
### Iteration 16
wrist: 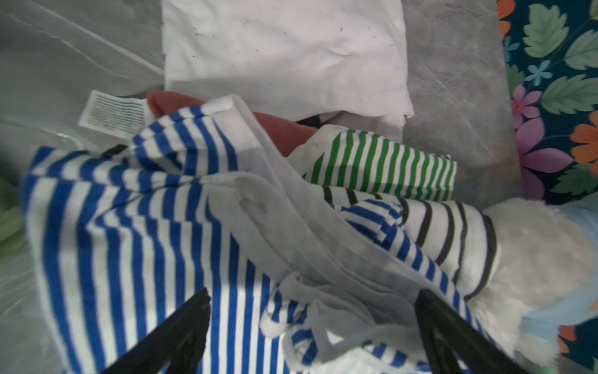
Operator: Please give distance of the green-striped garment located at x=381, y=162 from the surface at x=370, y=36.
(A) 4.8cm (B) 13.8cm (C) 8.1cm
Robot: (B)
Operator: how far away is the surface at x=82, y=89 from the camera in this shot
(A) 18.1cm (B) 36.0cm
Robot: (A)

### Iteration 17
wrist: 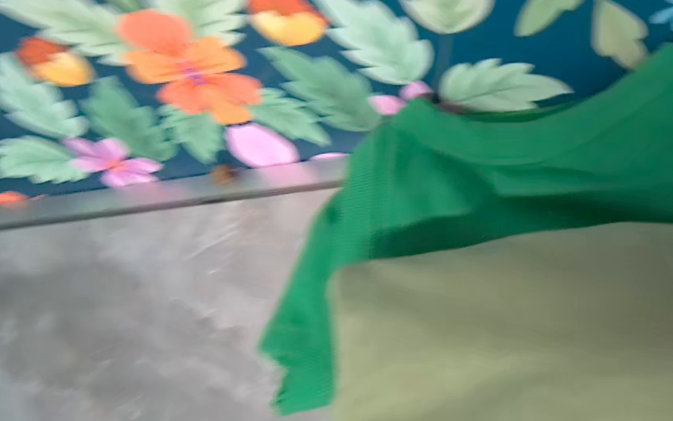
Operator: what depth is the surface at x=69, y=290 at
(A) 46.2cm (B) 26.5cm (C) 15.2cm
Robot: (A)
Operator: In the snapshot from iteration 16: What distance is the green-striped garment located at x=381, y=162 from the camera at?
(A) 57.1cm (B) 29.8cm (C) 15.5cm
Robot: (C)
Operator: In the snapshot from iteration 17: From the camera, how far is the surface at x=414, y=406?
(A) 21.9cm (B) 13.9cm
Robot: (A)
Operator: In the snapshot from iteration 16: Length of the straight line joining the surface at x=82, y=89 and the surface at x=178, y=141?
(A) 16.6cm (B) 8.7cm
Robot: (A)
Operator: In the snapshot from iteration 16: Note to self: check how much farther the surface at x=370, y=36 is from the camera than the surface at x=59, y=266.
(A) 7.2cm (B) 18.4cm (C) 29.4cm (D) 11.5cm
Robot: (D)
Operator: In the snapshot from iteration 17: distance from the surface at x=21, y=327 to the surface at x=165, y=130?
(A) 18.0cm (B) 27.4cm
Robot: (A)
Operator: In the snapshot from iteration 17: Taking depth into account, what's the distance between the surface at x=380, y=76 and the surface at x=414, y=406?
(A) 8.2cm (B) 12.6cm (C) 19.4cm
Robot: (C)
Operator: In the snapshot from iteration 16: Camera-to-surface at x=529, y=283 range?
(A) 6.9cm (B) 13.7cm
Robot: (B)
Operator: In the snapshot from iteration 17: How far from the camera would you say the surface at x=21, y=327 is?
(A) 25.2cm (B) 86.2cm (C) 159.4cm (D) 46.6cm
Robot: (D)
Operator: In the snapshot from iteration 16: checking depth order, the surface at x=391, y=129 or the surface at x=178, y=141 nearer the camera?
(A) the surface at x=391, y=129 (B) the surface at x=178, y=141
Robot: (B)
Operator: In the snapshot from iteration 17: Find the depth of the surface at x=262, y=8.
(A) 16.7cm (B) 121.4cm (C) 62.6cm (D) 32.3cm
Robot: (D)
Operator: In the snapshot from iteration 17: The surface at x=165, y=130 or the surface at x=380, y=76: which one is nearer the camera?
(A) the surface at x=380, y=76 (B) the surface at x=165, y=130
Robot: (A)
